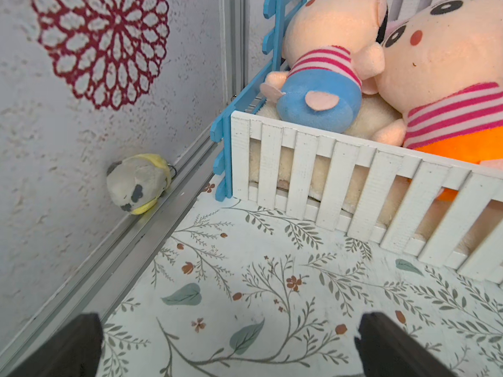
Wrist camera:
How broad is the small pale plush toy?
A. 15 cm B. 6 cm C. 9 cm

B

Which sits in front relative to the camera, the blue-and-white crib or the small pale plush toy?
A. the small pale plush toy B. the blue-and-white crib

B

